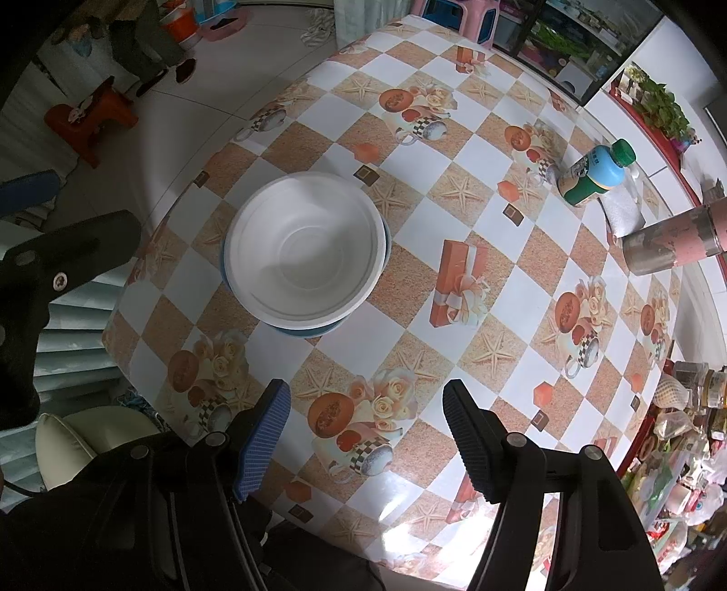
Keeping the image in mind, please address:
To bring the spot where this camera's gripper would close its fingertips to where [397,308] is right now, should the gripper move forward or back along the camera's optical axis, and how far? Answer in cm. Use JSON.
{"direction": "forward", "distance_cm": 14.5}

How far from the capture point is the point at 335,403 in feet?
0.874

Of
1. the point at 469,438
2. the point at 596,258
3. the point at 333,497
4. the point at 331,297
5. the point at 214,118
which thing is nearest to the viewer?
the point at 469,438

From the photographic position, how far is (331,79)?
28.6 centimetres

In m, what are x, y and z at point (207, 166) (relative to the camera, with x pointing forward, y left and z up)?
(0.275, 0.199, 0.181)

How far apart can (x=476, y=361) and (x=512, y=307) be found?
0.072 meters

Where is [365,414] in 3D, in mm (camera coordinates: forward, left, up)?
(266, 0, -104)

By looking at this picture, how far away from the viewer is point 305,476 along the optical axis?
25.9 cm

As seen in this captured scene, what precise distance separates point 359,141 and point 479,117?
0.175m

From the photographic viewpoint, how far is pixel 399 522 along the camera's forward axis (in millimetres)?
256

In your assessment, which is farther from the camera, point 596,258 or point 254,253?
point 596,258

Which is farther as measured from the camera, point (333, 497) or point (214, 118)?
point (214, 118)

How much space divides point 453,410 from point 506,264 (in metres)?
0.230

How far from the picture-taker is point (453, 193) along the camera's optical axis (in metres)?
0.284

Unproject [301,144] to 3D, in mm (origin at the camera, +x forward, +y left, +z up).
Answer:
(281, 77, 195)

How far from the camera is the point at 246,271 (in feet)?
0.724

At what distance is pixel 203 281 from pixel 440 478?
1.114 ft

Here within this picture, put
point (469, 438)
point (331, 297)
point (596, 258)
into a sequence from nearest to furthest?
point (469, 438)
point (331, 297)
point (596, 258)

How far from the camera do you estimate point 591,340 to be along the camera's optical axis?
0.274 m

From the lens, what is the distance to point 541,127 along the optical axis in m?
0.296

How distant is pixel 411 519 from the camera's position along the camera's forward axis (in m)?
0.257

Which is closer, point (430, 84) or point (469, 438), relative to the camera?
point (469, 438)

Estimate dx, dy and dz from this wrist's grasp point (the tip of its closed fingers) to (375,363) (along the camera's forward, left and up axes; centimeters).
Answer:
(14.1, -0.8, -1.5)

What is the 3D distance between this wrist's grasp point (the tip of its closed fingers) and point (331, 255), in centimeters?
15.5

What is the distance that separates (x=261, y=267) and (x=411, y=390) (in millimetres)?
186

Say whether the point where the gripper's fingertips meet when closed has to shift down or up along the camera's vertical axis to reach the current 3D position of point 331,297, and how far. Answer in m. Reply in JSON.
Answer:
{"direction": "up", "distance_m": 0.047}

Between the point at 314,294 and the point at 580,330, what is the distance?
1.039 feet
